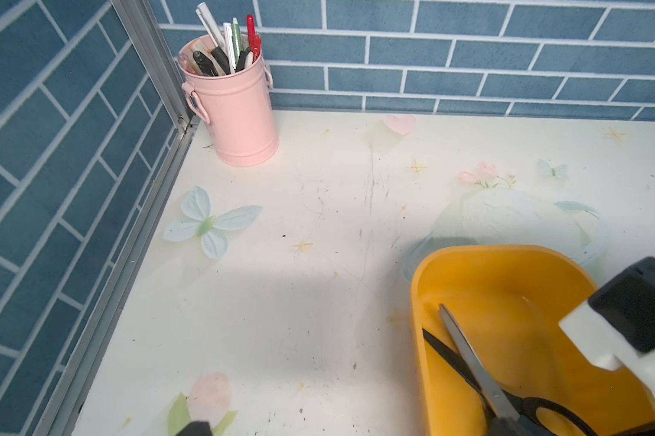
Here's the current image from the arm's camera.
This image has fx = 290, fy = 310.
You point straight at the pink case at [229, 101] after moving 14.2 centimetres left and 8.7 centimetres up.
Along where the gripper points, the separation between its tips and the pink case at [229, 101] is 32.6 centimetres.
